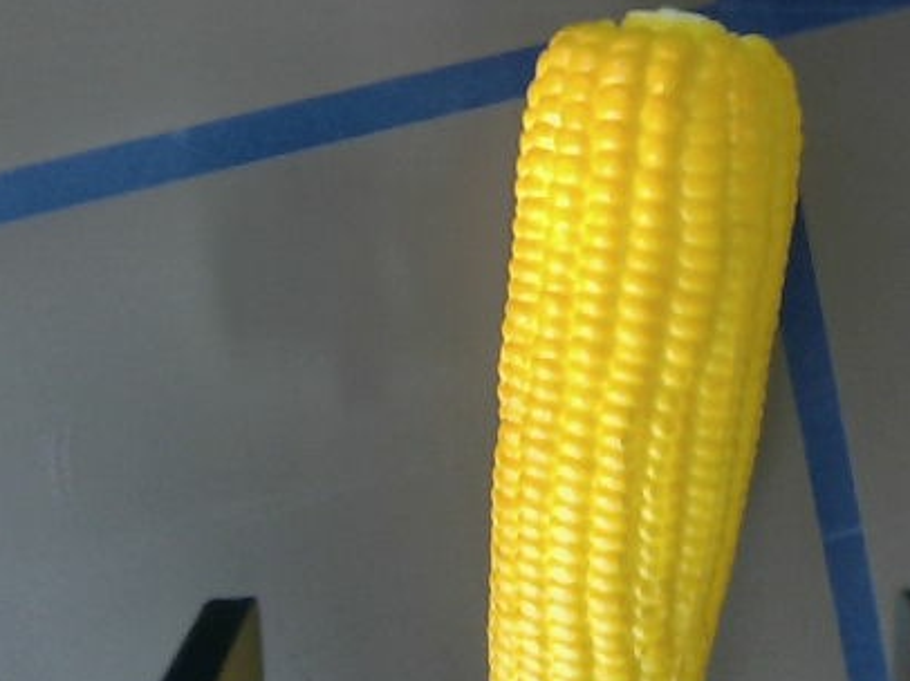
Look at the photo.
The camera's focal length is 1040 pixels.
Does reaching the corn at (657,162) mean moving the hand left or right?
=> right
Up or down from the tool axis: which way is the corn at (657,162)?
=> up
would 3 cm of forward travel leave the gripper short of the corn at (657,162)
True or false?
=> false
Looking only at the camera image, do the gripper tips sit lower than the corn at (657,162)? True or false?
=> true
